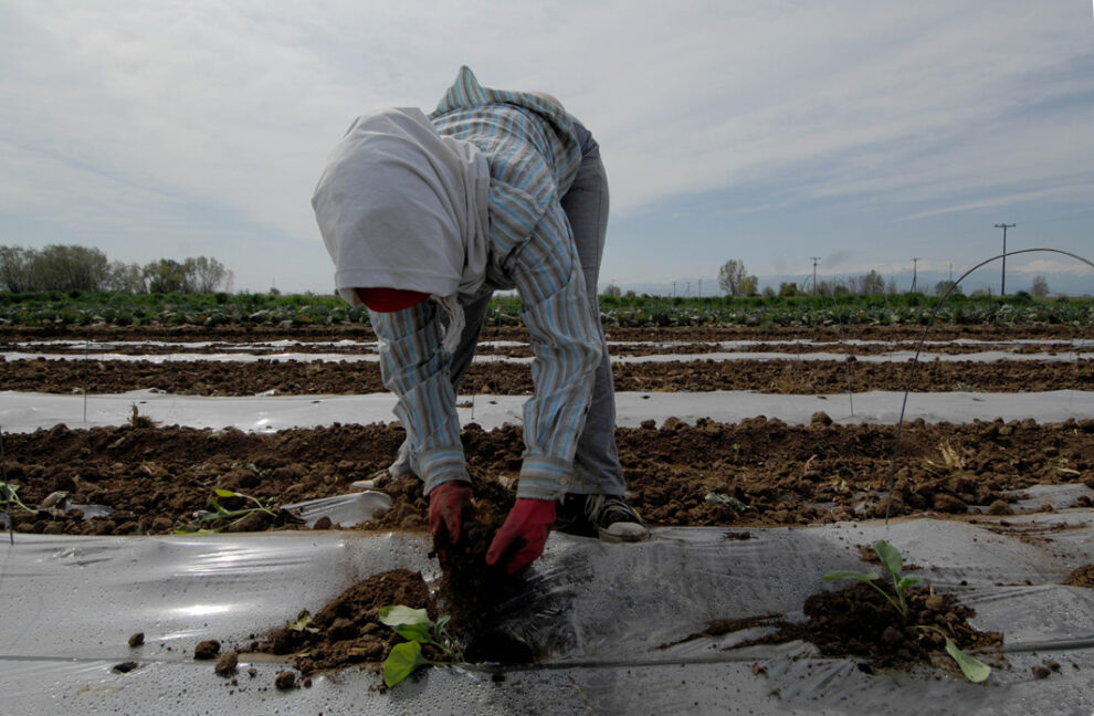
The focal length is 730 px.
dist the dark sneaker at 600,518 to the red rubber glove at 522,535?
~1.3 ft
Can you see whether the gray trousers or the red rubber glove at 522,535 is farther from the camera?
the gray trousers
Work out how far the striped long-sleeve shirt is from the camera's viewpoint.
~4.6 ft
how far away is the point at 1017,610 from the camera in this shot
~4.8 ft
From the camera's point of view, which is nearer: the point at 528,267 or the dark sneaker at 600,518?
the point at 528,267
